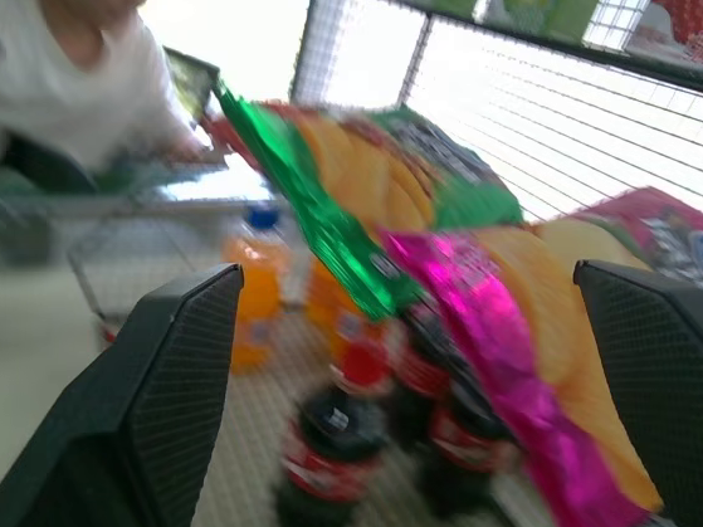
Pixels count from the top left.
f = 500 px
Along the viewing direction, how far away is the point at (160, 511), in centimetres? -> About 7 cm
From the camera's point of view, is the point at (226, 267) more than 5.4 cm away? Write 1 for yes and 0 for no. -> 1
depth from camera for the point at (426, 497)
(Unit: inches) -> About 15 in
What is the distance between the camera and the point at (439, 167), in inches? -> About 10 in
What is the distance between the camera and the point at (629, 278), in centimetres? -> About 8 cm
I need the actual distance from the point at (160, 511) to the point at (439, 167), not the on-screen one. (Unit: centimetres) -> About 22 cm
